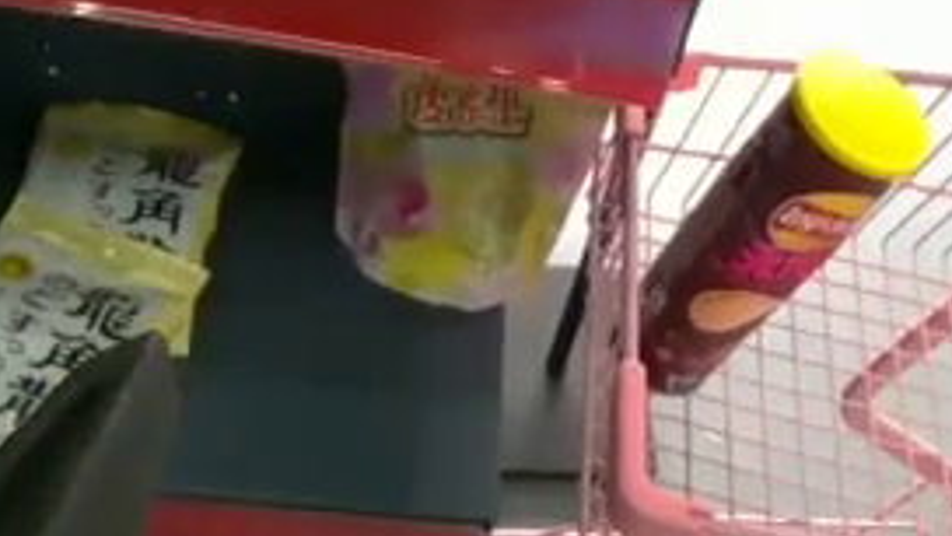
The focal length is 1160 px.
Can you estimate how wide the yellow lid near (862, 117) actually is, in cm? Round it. I'd estimate 6 cm.
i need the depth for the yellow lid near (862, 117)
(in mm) The yellow lid near (862, 117) sits about 491 mm away.
